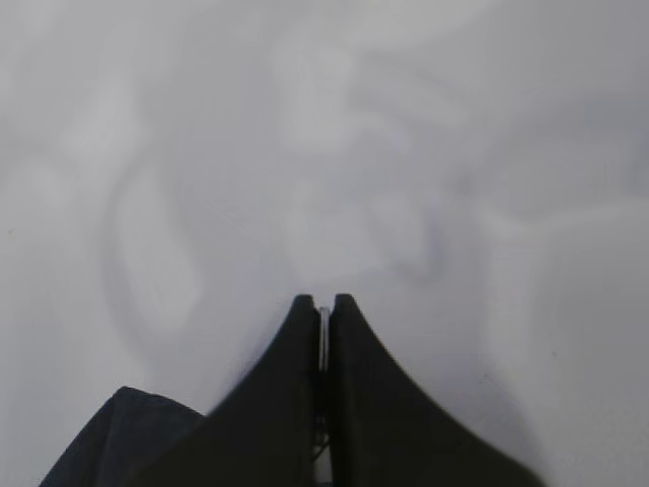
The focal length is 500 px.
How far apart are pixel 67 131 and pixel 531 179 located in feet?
0.89

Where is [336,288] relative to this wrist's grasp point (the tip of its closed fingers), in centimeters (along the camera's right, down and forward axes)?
(0.5, 0.2, 9.4)

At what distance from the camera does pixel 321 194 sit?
0.23 meters

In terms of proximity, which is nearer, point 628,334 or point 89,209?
point 628,334

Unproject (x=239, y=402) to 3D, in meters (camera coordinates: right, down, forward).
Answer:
(-0.013, 0.026, 0.075)

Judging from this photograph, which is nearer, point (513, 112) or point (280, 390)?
point (280, 390)

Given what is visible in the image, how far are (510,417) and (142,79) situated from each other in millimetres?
256

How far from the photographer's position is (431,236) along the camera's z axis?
0.662ft

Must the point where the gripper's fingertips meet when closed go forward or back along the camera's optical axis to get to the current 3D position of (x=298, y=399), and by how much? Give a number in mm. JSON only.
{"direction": "back", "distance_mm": 45}

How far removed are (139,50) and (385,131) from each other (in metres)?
0.17

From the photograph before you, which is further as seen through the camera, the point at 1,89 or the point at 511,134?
the point at 1,89

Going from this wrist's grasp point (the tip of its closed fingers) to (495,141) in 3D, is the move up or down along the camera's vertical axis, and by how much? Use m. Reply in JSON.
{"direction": "up", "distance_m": 0.059}

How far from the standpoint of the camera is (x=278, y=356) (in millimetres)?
88

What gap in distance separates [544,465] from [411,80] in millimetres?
158

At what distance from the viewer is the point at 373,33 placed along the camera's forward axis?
0.23 metres

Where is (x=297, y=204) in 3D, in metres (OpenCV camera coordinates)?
(-0.014, -0.010, 0.231)

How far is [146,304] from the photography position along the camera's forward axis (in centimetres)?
26.0

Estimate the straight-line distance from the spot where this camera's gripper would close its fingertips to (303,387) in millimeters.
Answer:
42

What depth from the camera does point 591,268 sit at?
17.5cm

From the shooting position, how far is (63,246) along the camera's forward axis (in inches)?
11.58

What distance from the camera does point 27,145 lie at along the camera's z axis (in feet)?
1.06

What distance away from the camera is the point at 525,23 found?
203 millimetres

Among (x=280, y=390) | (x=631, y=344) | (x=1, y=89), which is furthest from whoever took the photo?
(x=1, y=89)

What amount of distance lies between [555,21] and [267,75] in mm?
132

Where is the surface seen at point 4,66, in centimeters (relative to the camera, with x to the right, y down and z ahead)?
(-22.6, -11.2, 35.1)

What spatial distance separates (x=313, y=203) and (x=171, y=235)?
8.3 cm

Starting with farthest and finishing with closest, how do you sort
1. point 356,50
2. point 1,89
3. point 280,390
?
point 1,89 > point 356,50 > point 280,390
